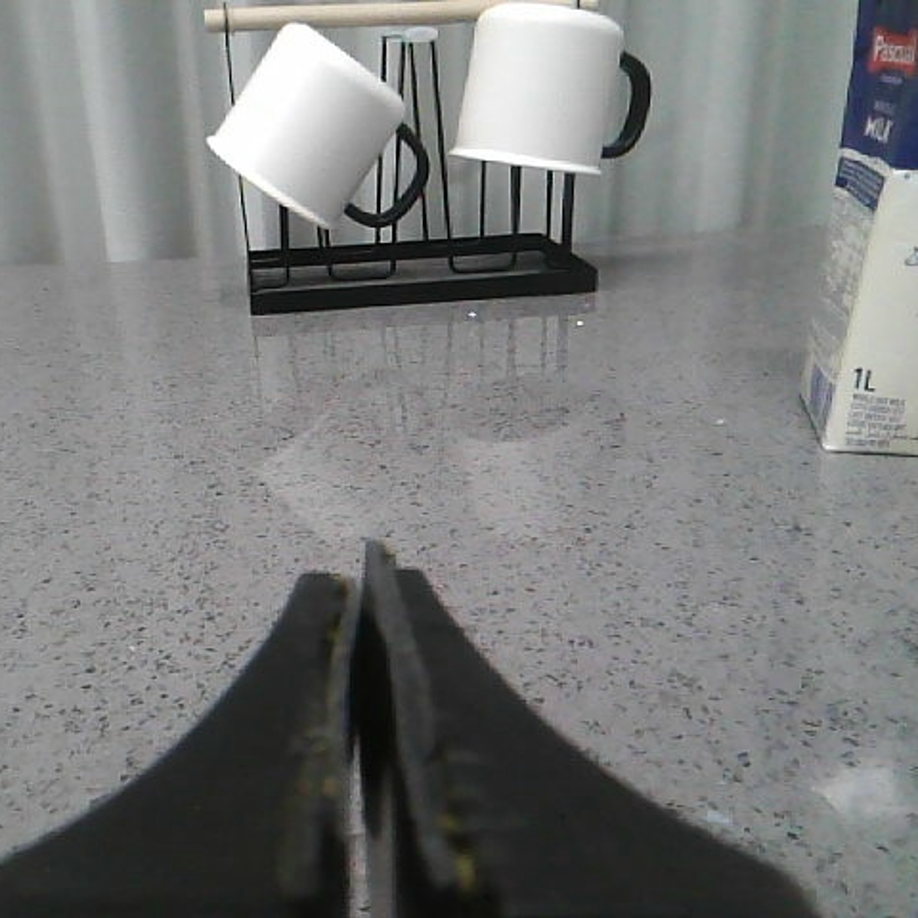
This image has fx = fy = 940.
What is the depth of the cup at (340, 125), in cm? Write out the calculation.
True size ≈ 8.7 cm
Endpoints: (283, 206), (375, 77)
Apparent size = √((375 - 283)² + (206 - 77)²) = 158 px
Distance = focal length · true size / apparent size = 940 · 8.7 / 158 = 51.8 cm
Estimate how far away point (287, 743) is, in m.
0.08
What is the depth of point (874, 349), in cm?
35.2
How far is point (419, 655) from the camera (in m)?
0.09
